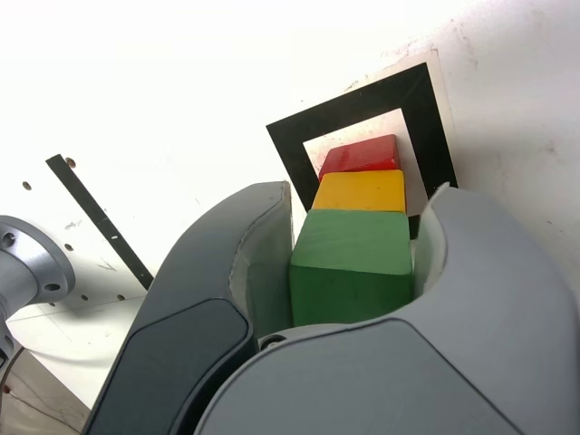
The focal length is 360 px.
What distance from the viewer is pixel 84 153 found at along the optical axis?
0.892 ft

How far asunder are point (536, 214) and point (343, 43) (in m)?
0.150

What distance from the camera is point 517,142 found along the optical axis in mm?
190

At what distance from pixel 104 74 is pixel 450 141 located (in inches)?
8.73

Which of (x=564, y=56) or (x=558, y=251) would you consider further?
(x=558, y=251)

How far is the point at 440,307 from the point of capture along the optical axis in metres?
0.063

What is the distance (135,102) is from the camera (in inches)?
9.35

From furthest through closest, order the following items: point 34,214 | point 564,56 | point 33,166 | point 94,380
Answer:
point 94,380, point 34,214, point 33,166, point 564,56

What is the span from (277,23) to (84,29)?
0.126 m

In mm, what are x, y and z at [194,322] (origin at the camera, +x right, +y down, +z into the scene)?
(-18, 21, 70)

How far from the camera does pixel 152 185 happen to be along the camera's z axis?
0.889ft

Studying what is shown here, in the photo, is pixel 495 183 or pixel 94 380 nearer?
pixel 495 183

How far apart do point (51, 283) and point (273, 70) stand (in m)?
0.308

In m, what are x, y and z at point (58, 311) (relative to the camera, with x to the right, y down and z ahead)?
(-0.266, 0.108, 0.407)

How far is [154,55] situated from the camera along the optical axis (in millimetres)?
216

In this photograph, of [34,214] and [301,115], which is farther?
[34,214]

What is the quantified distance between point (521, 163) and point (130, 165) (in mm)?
259

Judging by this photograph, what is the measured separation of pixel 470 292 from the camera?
0.065m

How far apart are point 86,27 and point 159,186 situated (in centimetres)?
11.1

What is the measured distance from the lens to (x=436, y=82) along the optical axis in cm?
18.5

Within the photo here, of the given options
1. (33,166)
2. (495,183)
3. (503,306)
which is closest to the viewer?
(503,306)

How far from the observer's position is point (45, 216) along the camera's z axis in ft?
1.060

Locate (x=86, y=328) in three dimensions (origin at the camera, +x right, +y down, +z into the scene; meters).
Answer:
(-0.235, 0.129, 0.411)
